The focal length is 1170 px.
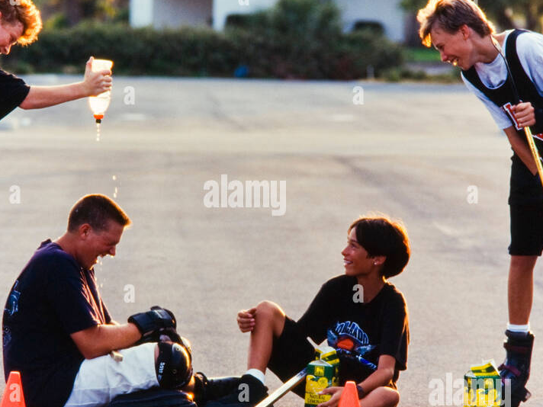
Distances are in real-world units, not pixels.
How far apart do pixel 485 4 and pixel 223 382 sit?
4670 centimetres

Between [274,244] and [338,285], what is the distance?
5.54 metres

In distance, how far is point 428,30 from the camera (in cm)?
570

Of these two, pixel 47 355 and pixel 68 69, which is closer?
pixel 47 355

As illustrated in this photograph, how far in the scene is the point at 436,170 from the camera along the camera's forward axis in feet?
59.6

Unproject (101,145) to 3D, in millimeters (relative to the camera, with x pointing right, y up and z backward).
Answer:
(-3066, 1054, -21060)

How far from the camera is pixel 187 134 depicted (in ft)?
79.9

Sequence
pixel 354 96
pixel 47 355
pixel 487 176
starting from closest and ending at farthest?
pixel 47 355
pixel 487 176
pixel 354 96

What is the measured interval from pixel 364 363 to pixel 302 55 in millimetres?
43100

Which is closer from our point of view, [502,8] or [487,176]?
[487,176]

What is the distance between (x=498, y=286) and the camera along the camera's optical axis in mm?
9665

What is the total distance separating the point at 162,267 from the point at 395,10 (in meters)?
50.1

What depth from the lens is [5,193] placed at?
14396 millimetres

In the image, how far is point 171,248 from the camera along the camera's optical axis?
1115 centimetres

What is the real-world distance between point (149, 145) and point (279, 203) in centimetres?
753

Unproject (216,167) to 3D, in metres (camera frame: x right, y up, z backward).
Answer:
(-0.85, 0.56, -18.03)

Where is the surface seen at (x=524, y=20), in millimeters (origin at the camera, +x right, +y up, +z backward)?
(12443, 8988, -58031)

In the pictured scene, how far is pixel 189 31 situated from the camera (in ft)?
158

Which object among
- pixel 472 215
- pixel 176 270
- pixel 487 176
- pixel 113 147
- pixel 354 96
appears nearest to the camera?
pixel 176 270

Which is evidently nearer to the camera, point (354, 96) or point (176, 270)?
point (176, 270)

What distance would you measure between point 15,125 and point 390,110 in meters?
11.4

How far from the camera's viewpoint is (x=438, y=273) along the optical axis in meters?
10.2

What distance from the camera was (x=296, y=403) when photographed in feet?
20.5
